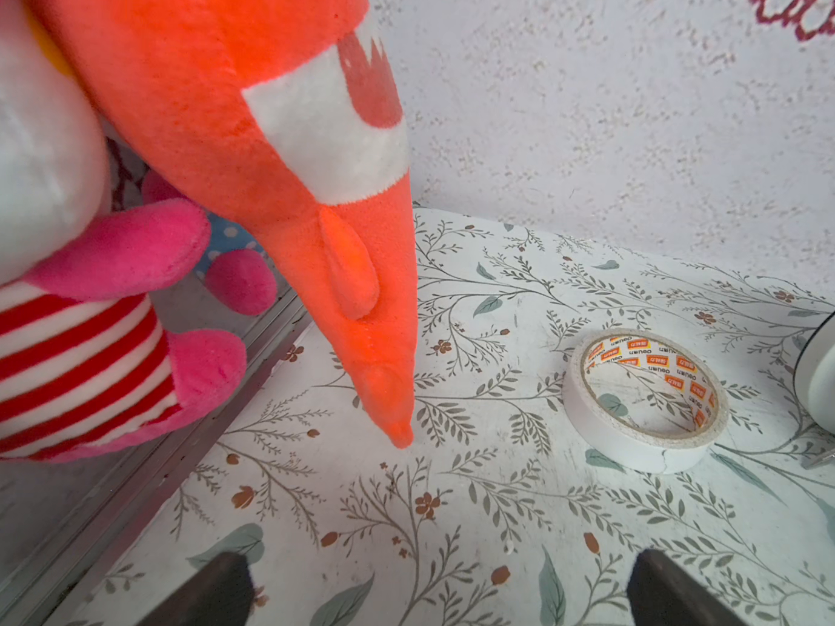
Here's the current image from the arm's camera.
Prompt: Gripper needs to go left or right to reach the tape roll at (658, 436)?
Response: right

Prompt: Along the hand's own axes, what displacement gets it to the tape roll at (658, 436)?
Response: Right by 11.4 centimeters; down by 5.5 centimeters; forward by 11.3 centimeters

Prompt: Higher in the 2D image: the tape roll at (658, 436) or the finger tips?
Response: The tape roll at (658, 436)

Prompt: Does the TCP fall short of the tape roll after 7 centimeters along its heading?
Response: Yes

